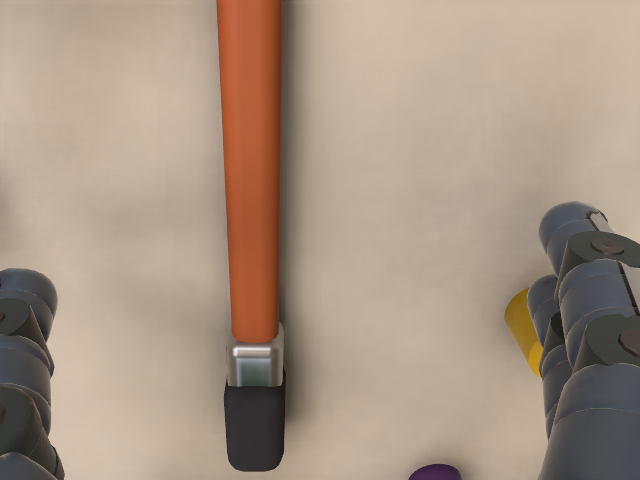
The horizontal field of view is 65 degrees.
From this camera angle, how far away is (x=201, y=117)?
12.6 centimetres

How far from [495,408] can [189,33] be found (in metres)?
0.16

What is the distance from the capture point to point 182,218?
0.460ft

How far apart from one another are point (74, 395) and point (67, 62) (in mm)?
113

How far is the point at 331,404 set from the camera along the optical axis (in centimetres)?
18.0

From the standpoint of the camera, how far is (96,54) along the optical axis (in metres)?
0.12

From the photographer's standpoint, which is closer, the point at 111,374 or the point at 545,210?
the point at 545,210

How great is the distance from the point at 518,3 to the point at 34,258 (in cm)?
14.5

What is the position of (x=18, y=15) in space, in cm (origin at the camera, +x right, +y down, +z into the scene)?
(-6.8, -5.1, 11.3)

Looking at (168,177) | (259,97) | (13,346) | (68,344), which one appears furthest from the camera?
(68,344)

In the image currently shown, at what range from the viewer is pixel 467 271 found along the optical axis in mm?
153

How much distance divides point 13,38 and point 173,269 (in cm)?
7.0

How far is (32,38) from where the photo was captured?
116mm

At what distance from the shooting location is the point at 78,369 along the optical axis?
166 mm

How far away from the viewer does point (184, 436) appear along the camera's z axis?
7.28 inches

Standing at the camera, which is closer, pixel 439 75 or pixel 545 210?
pixel 439 75

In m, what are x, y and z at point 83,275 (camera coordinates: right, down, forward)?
(-0.070, 0.011, 0.148)

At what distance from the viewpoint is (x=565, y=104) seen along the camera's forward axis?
0.422 feet

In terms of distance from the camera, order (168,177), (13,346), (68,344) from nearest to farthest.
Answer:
1. (13,346)
2. (168,177)
3. (68,344)

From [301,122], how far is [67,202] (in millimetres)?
68

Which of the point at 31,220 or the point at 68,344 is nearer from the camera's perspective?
the point at 31,220

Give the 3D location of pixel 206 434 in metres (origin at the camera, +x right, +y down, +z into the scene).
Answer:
(-0.042, 0.072, 0.185)

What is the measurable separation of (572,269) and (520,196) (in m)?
0.05
